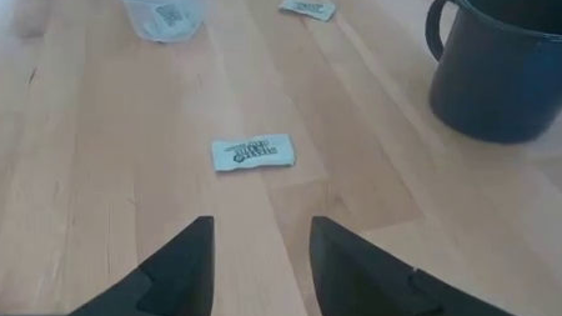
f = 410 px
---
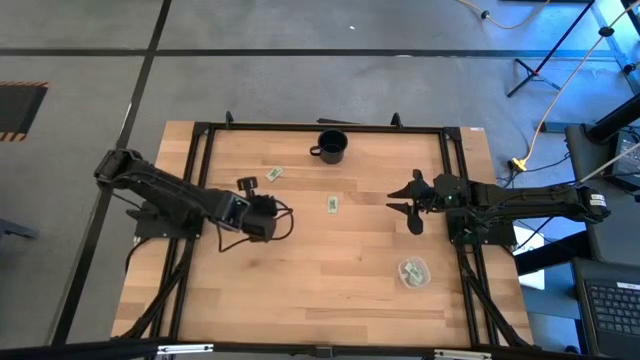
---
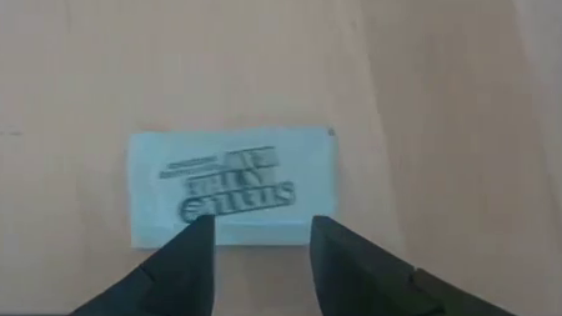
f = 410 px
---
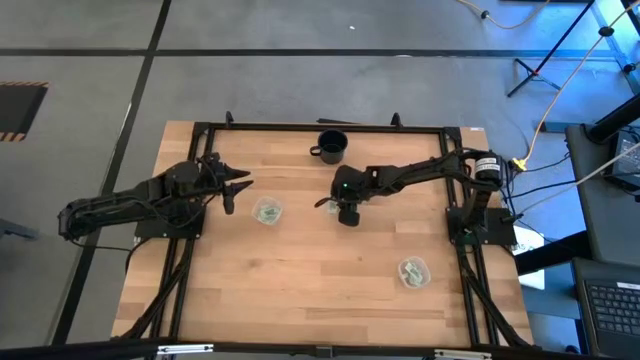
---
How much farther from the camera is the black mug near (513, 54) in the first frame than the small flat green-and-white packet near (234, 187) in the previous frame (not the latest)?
133 millimetres
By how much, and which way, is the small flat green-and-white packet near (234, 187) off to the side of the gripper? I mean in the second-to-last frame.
7 millimetres to the left
